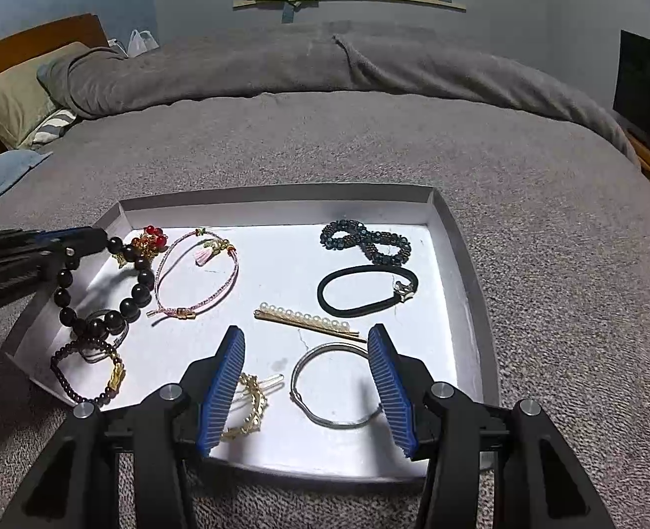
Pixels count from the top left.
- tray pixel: [456, 251]
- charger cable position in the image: Not found.
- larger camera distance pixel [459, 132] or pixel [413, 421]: Pixel [459, 132].
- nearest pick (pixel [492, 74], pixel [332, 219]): Pixel [332, 219].
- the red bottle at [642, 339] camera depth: Not in view.
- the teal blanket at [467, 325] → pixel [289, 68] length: Can't see any teal blanket.
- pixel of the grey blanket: [357, 142]
